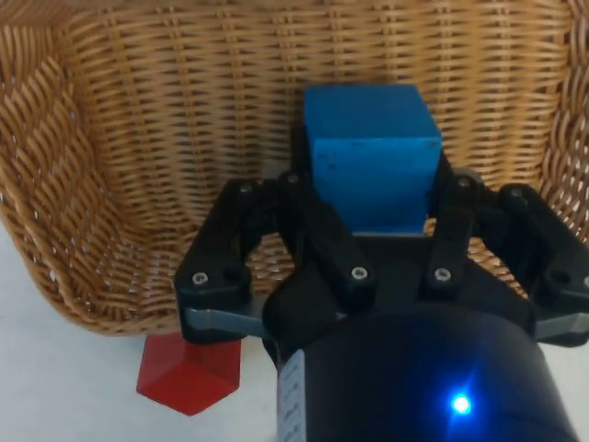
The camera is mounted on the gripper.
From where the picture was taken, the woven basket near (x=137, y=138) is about 28.5 cm away.
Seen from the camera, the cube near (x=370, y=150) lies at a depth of 18.9 cm.
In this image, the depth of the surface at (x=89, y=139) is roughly 28.5 cm.
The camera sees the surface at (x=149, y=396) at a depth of 37.6 cm.
